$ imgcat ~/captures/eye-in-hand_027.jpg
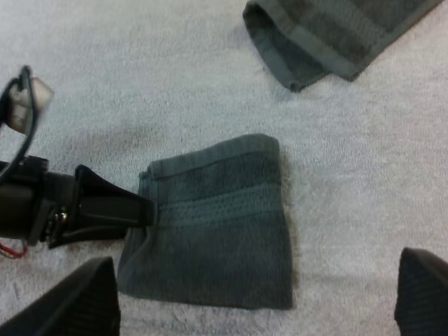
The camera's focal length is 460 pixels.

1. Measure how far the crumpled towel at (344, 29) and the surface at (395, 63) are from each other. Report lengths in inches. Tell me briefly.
2.4 inches or so.
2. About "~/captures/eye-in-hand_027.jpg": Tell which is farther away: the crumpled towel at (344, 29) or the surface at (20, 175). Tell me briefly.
My answer is the crumpled towel at (344, 29).
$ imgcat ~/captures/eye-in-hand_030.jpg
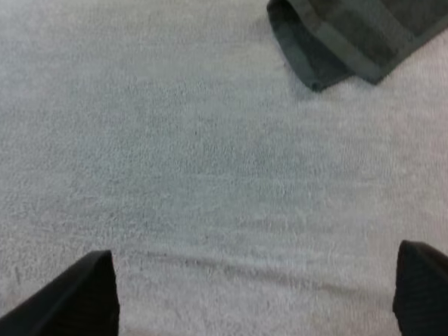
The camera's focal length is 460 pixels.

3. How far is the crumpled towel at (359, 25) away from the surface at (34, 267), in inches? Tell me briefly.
Roughly 15.4 inches in a straight line.
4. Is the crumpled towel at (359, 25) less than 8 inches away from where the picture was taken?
No
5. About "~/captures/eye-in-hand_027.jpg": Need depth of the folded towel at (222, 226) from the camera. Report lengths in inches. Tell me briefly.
The depth is 16.5 inches.
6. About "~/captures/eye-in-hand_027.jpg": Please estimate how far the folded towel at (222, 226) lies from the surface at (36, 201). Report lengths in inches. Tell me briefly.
That's roughly 6.2 inches.
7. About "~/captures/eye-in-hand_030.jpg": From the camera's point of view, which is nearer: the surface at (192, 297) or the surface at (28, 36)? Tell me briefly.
Going with the surface at (192, 297).
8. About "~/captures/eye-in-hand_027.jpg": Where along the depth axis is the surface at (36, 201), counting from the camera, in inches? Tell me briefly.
The surface at (36, 201) sits about 13.9 inches away.
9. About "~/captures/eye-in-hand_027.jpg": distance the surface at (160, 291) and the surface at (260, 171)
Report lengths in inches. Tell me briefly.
Just about 5.6 inches.
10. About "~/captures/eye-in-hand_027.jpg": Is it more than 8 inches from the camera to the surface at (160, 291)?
Yes
